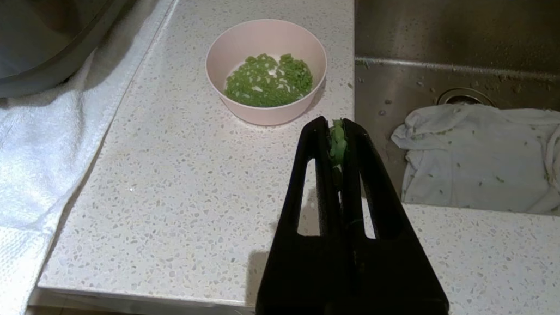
**Say the depth of the bowl at (235, 46). Report lengths in centimeters.**
37.1

**Say the depth of pixel (160, 227). Report lengths in centimeters.**
30.2

**Say the depth of pixel (83, 308). Report lengths in centimeters.**
30.9

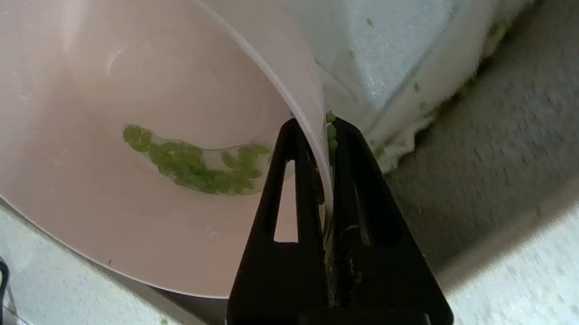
**Say the depth of pixel (465, 42). Report lengths in centimeters.**
31.9

**Say the depth of pixel (553, 128). Report lengths in centimeters.**
20.2

**Say the depth of pixel (431, 63). Report lengths in centimeters.**
33.7

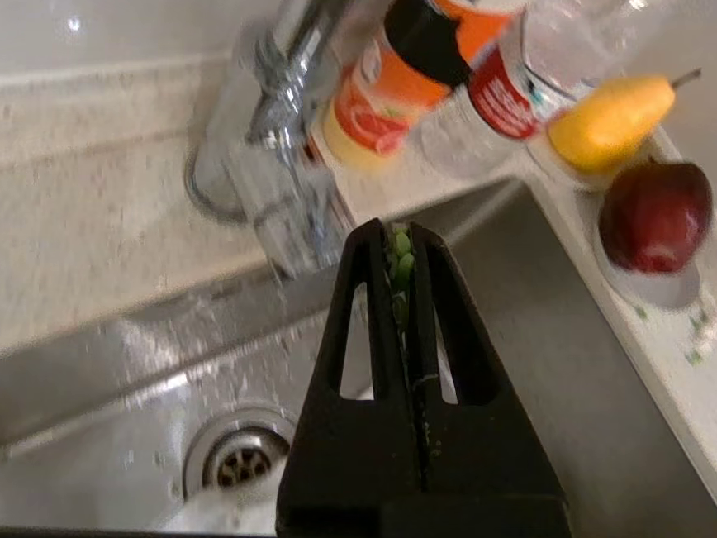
**Say the depth of the pear at (607, 121). Report lengths in centimeters.**
41.0

**Say the depth of pixel (218, 382). Report lengths in centimeters.**
44.9

**Say the depth of the apple at (652, 215). Report lengths in centimeters.**
39.6

